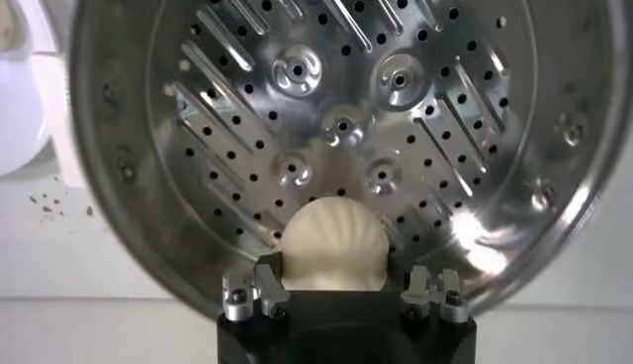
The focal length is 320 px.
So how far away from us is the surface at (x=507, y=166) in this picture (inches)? Around 9.9 inches.
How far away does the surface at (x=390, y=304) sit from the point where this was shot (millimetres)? Around 155 millimetres.
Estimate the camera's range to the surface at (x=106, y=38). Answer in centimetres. About 16.4 centimetres from the camera.
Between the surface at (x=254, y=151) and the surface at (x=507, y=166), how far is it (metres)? ~0.197 metres
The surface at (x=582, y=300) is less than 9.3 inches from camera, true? No
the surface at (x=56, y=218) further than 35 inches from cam No
